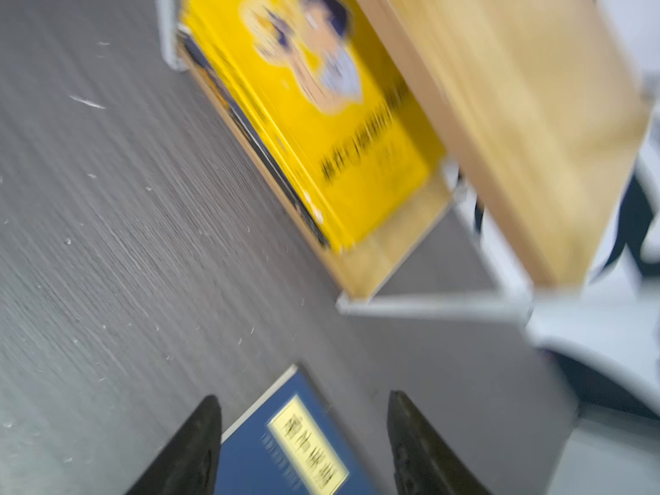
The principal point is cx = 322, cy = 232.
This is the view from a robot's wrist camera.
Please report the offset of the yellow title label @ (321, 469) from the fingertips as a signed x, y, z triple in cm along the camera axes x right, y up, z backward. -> 1.4, -14.9, -17.5
